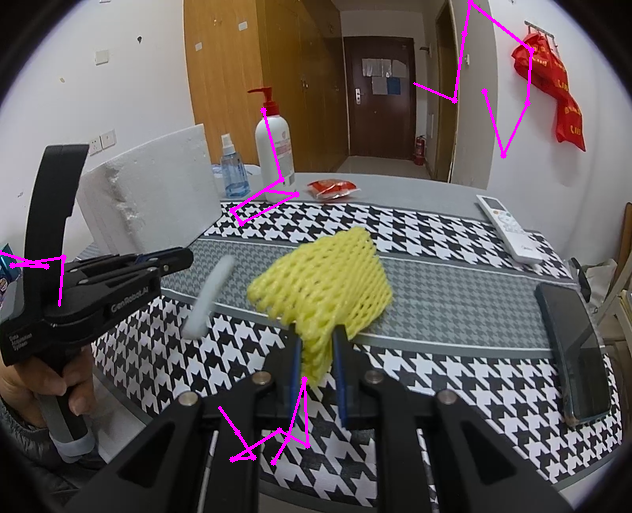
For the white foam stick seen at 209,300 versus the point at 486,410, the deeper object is the white foam stick seen at 209,300.
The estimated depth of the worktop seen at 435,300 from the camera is 20.1 centimeters.
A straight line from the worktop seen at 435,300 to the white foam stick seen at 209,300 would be 21.5 centimeters long.
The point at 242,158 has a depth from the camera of 143.2 centimeters.
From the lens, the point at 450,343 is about 16.4 centimeters away.
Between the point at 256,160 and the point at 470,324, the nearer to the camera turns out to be the point at 470,324.
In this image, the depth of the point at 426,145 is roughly 286.5 centimeters.
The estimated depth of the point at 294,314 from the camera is 11.4 centimeters.
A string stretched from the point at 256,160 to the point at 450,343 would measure 154.5 centimeters.
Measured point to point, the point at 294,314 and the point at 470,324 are 15.7 centimeters apart.
